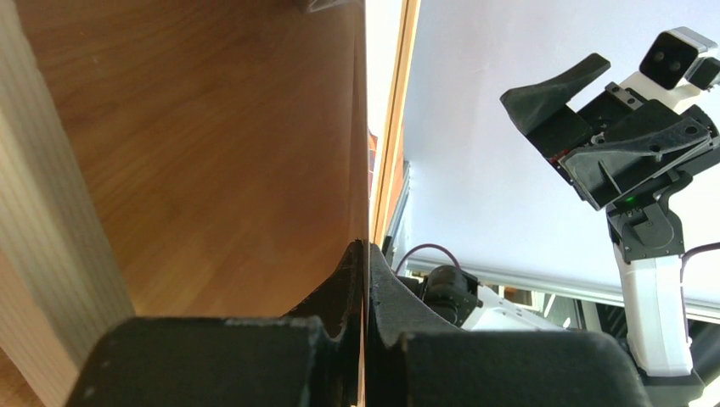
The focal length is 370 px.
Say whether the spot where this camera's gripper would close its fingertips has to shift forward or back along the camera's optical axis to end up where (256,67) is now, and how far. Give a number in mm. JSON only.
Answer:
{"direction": "forward", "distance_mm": 44}

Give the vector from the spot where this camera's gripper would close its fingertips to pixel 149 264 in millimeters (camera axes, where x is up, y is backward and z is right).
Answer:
(-5, 8, -83)

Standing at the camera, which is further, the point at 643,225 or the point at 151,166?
the point at 643,225

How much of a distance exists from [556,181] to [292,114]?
0.65m

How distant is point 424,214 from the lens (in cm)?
86.3

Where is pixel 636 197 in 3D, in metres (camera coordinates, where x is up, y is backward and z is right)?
(0.010, -0.406, 0.302)

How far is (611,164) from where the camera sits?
0.30 metres

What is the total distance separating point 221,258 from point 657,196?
0.45 m

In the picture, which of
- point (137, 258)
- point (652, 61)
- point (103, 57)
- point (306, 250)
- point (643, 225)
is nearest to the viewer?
point (103, 57)

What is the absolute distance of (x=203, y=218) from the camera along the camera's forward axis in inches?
6.65

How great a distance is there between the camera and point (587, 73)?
35.3 centimetres

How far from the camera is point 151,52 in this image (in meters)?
0.13

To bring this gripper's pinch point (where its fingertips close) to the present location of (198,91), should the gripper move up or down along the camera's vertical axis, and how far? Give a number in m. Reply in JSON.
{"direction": "up", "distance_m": 0.066}

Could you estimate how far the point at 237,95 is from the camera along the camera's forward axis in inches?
7.10

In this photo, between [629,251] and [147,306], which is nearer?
[147,306]

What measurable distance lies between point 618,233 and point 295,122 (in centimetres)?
40.7

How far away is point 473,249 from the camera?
89.5cm

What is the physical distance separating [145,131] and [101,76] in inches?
0.90

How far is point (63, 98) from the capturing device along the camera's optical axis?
0.10m

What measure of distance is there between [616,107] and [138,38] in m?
0.40

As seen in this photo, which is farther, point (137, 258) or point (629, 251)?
point (629, 251)

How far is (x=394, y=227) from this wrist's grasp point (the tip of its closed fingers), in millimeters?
544

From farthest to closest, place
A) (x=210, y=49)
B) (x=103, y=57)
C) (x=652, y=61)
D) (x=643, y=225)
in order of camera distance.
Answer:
(x=643, y=225) → (x=652, y=61) → (x=210, y=49) → (x=103, y=57)

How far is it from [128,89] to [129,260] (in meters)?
0.06

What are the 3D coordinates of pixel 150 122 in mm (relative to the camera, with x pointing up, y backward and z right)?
(31, -133, -79)

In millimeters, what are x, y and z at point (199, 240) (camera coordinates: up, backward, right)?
(-15, -168, -77)

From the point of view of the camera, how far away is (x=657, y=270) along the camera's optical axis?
42.7 centimetres
